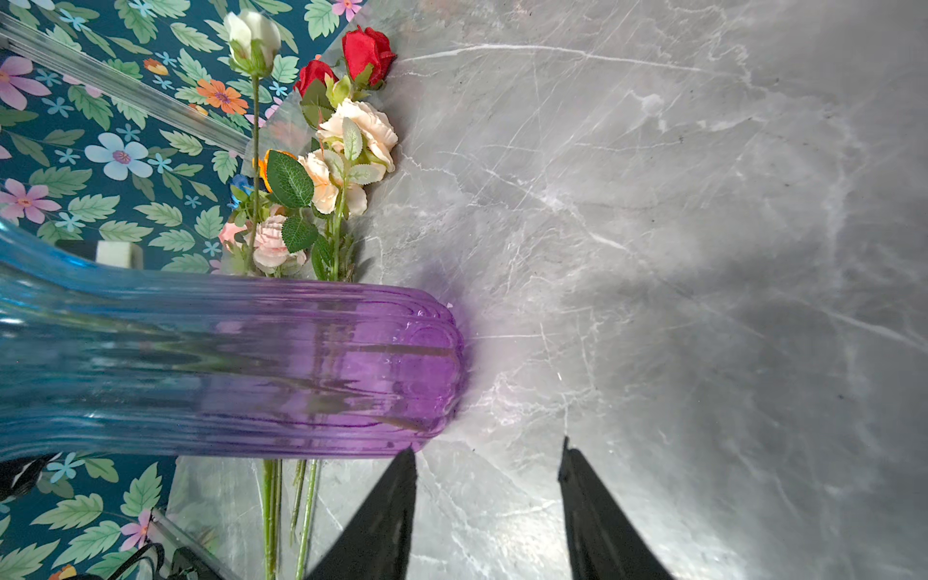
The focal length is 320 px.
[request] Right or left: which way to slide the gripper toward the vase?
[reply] left
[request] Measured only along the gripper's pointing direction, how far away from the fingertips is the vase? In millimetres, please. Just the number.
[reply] 80
